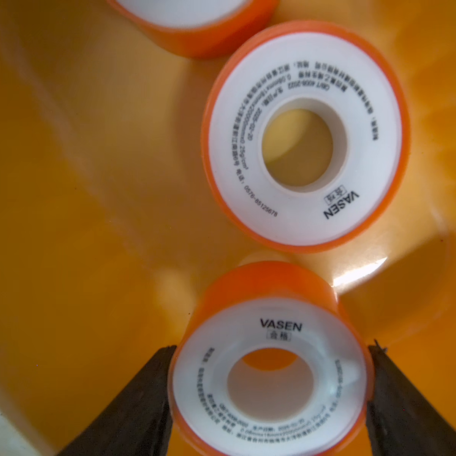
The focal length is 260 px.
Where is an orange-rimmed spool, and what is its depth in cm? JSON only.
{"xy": [263, 292], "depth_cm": 7.4}
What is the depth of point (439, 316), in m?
0.12
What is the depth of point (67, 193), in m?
0.10
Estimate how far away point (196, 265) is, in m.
0.12
